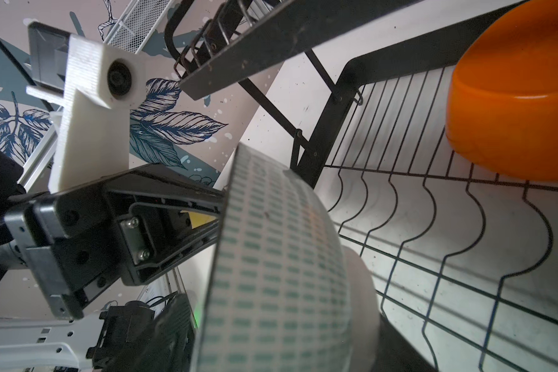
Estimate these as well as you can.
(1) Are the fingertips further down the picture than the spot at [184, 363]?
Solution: no
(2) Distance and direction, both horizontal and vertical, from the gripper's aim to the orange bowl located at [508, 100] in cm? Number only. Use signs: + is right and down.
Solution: (16.4, -7.1)
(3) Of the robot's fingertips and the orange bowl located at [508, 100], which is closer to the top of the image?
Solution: the orange bowl located at [508, 100]
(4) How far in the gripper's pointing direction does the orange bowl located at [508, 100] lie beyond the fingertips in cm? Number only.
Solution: 8.8
